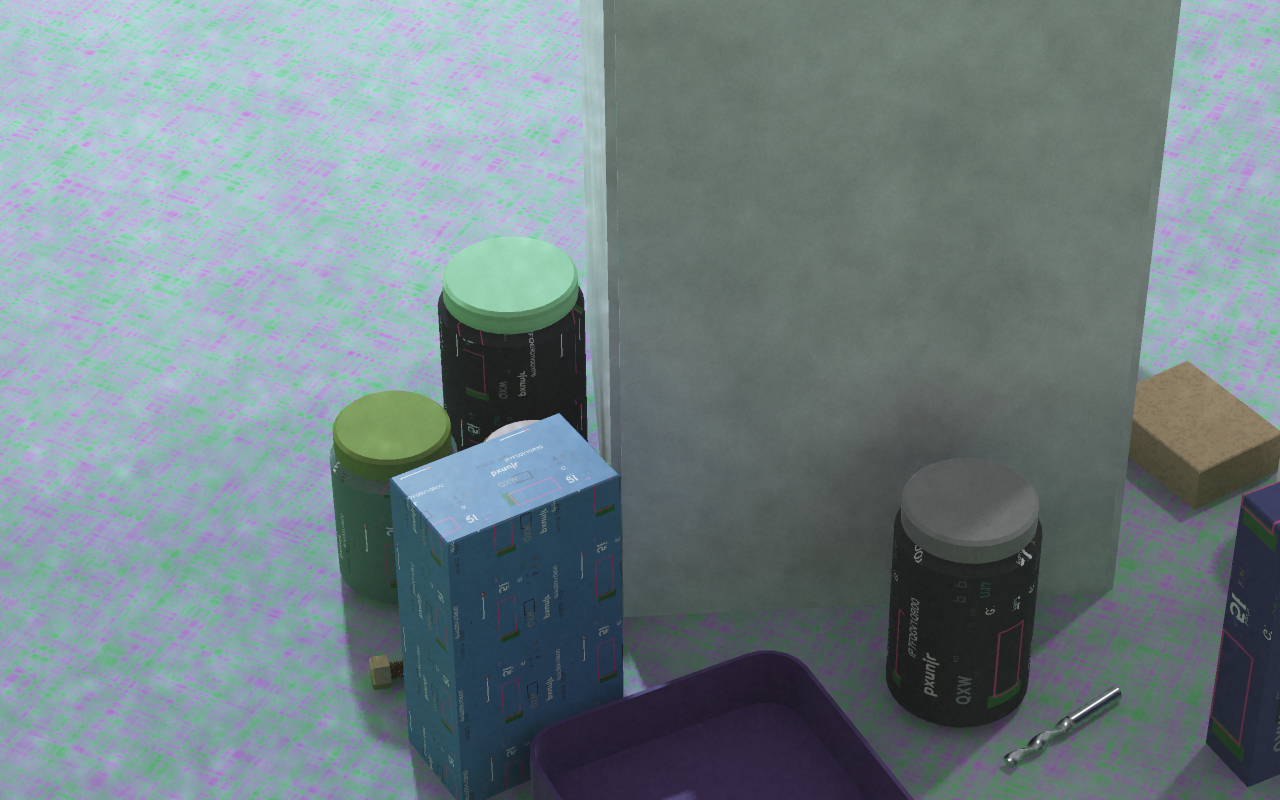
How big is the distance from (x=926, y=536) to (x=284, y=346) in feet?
1.63

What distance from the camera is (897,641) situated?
158.6cm

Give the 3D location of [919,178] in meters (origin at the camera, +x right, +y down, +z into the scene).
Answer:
(0.136, -0.108, 1.505)

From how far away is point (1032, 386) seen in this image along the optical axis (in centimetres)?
159.0

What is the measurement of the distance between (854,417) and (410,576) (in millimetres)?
251

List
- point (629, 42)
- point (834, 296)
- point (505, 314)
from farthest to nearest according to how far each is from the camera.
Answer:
point (505, 314)
point (834, 296)
point (629, 42)

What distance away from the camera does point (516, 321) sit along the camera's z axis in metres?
1.66

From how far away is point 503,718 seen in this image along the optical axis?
153.7cm

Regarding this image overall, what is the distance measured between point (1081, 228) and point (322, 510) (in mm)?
473

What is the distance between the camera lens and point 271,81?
6.869ft

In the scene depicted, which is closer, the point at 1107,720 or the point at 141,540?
the point at 1107,720

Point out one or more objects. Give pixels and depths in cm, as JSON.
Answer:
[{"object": "jar", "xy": [963, 592], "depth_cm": 153.6}]

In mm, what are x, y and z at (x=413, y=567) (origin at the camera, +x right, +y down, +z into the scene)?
(-110, 81, 1500)

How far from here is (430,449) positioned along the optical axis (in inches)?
63.90

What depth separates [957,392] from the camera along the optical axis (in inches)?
62.57

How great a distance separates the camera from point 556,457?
1498mm

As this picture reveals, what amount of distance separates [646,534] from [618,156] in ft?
0.79

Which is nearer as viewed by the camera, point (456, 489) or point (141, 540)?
point (456, 489)
